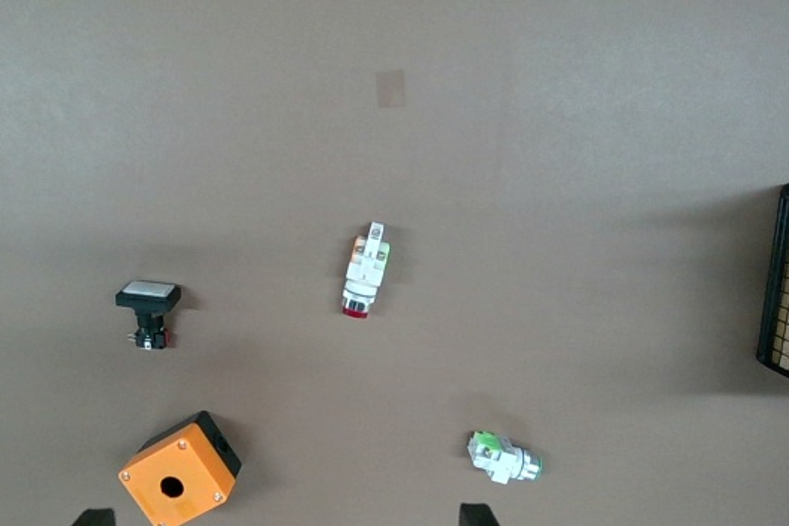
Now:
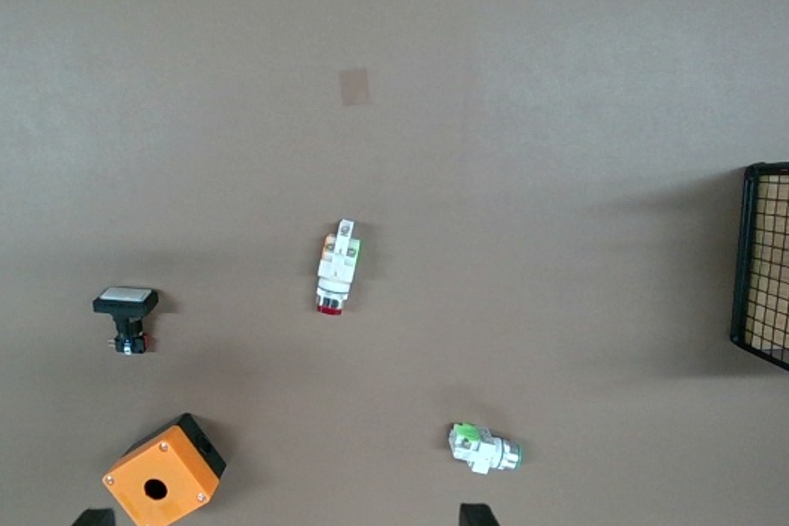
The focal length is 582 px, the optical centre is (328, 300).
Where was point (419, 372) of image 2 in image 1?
[442, 378]
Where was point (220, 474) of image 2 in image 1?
[236, 473]
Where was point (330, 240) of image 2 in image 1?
[359, 242]
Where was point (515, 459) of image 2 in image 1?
[535, 470]
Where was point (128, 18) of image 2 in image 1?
[163, 10]
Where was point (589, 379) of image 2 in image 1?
[612, 392]
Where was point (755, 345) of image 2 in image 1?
[783, 365]
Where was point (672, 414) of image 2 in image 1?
[694, 430]
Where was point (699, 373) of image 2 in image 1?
[723, 390]
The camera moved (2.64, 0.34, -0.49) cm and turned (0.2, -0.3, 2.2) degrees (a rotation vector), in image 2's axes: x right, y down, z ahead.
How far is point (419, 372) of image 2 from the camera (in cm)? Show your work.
Same point in image 1: (442, 378)
Lens distortion: small
Without the rotation = (442, 378) rotated by (-0.2, 0.3, -2.2) degrees = (448, 376)
Disparity in x = 448 - 419 = 29 px
Pixels from centre = 448 - 328 = 120 px
Depth = (focal length * move right - pixels from centre * move ahead) / disparity = (582 * 2.64 - 120 * (-0.49)) / 29 = (1536.48 - (-58.8)) / 29 = 1595.28 / 29 = 55.0 cm
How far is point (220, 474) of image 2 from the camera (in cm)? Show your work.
Same point in image 1: (236, 473)
Lens distortion: small
Without the rotation = (236, 473) rotated by (-0.2, 0.3, -2.2) degrees = (246, 478)
Disparity in x = 246 - 220 = 26 px
Pixels from centre = 246 - 328 = -82 px
Depth = (focal length * move right - pixels from centre * move ahead) / disparity = (582 * 2.64 - (-82) * (-0.49)) / 26 = (1536.48 - 40.18) / 26 = 1496.3 / 26 = 57.5 cm
